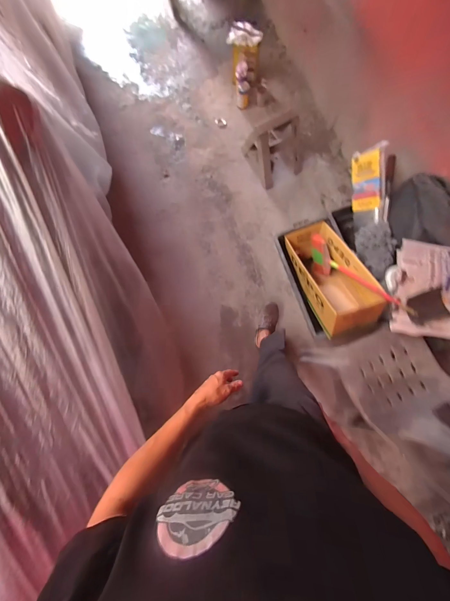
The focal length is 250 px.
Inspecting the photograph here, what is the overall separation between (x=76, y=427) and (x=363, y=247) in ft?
4.306

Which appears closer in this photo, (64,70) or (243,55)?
(64,70)

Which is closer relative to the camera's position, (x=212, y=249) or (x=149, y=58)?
(x=212, y=249)

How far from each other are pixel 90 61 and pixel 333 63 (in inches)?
60.28

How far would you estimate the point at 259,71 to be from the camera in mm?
1648

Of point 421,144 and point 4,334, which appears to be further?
point 421,144

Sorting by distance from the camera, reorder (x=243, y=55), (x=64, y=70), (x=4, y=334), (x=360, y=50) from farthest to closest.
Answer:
(x=243, y=55) → (x=360, y=50) → (x=64, y=70) → (x=4, y=334)

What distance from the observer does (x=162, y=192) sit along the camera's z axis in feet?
5.038

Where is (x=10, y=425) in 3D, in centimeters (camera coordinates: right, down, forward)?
(-40.9, 23.7, 47.3)

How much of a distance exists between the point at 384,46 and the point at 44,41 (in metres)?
1.406

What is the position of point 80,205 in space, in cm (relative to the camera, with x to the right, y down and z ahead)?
(-34.4, -22.6, 59.1)

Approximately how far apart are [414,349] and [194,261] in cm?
113.3

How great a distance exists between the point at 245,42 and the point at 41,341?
1.795 meters

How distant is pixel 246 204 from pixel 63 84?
1.037 m

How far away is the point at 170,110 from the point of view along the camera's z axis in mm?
1620

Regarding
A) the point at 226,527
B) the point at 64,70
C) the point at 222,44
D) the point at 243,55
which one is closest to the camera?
the point at 226,527

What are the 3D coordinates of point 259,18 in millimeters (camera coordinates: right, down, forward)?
(240, -1960, 1728)

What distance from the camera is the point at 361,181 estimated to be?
3.860 feet

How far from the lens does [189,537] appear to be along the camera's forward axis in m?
0.218

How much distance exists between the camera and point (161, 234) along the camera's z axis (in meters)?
1.486

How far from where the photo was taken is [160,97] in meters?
1.642

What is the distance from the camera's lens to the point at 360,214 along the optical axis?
1.266 meters

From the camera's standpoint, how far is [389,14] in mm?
1002
